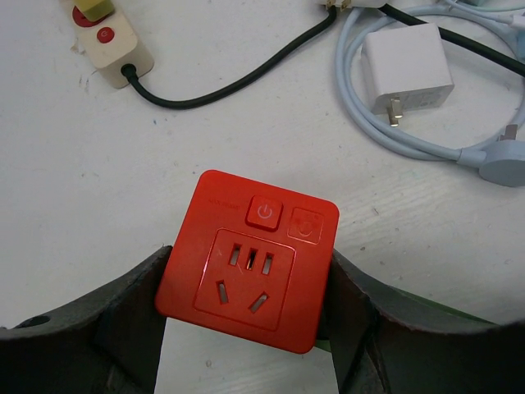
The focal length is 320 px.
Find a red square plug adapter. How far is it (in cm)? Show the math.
Pixel: (247, 271)
Opposite edges: (177, 239), (325, 281)
Apparent size = √((325 − 177)² + (281 − 239)²) = 154 px
Actual size ≈ 5.6 cm
Depth = focal length × actual size ÷ apparent size = 320 × 5.6 ÷ 154 = 11.6 cm
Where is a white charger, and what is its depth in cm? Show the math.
Pixel: (404, 61)
Opposite edges: (393, 30), (415, 108)
Apparent size = √((415 − 393)² + (108 − 30)²) = 81 px
Actual size ≈ 6.1 cm
Depth = focal length × actual size ÷ apparent size = 320 × 6.1 ÷ 81 = 24.1 cm
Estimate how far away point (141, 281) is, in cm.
10.5
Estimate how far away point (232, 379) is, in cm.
21.5
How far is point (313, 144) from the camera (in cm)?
25.4
